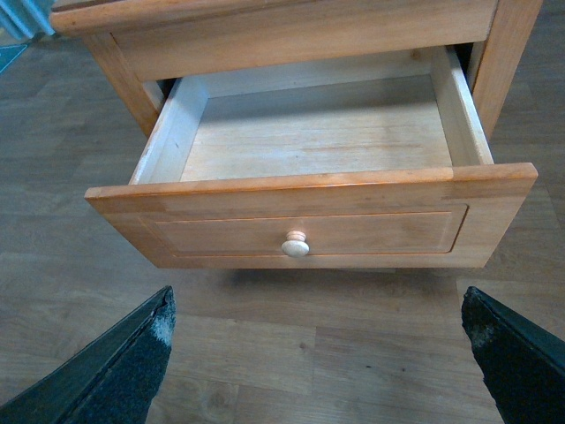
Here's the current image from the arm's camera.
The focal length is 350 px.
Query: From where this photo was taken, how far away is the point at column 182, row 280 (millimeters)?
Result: 721mm
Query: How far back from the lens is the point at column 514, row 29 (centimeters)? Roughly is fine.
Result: 32cm
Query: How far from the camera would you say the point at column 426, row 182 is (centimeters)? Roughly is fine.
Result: 26cm
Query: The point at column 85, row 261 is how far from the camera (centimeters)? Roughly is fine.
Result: 81cm
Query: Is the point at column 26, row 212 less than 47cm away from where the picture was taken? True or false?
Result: False
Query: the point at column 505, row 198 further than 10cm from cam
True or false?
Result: True
